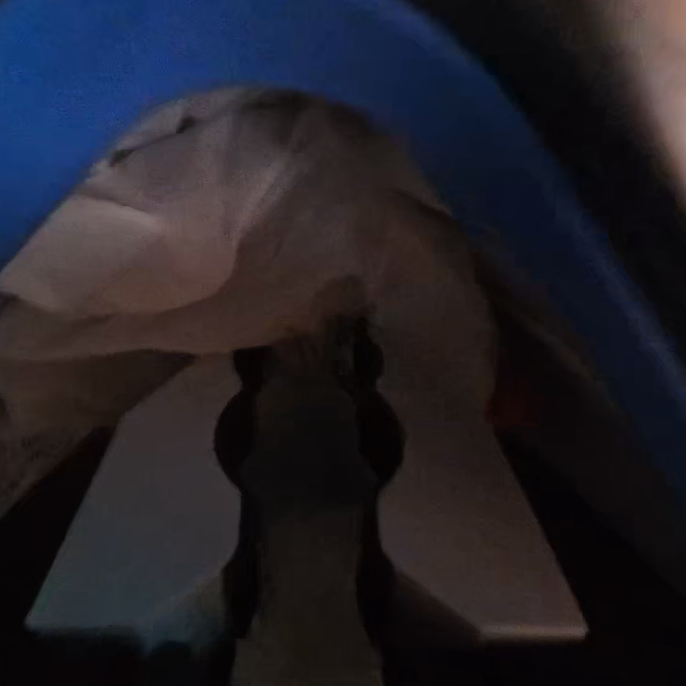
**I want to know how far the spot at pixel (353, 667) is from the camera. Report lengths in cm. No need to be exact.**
approx. 13 centimeters

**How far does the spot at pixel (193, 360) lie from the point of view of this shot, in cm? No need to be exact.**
approx. 11 centimeters

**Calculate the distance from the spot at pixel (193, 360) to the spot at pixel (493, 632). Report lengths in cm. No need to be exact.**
approx. 8 centimeters

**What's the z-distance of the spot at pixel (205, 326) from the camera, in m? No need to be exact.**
approx. 0.11 meters

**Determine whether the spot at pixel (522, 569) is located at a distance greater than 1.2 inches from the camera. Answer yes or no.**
yes

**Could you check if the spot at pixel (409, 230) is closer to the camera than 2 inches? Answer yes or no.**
no

